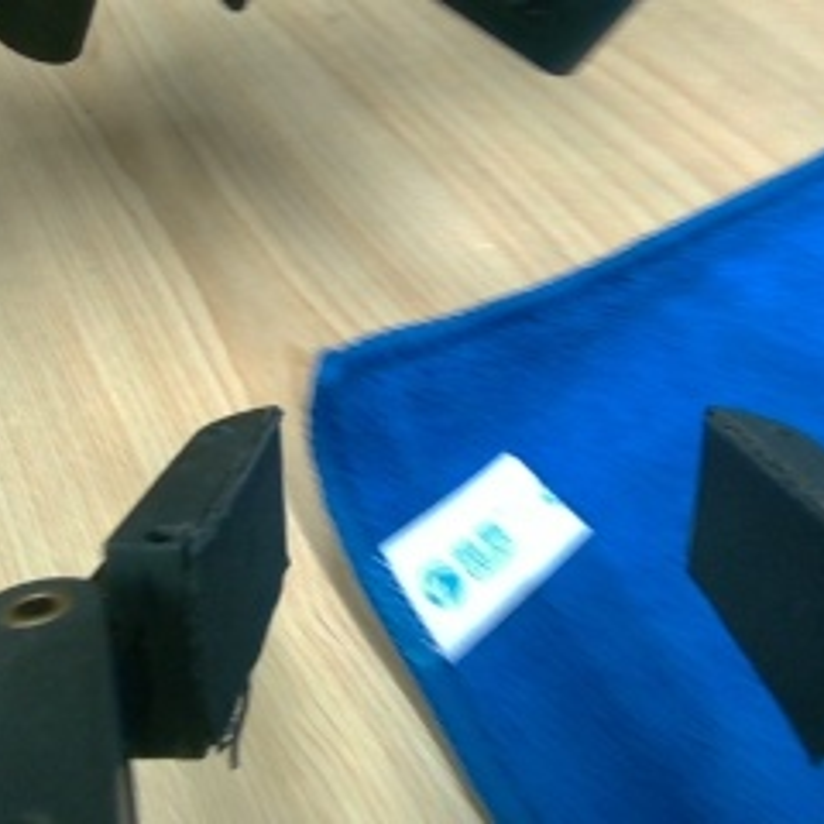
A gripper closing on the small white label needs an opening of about 0.9 inches.
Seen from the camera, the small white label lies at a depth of 5.4 inches.
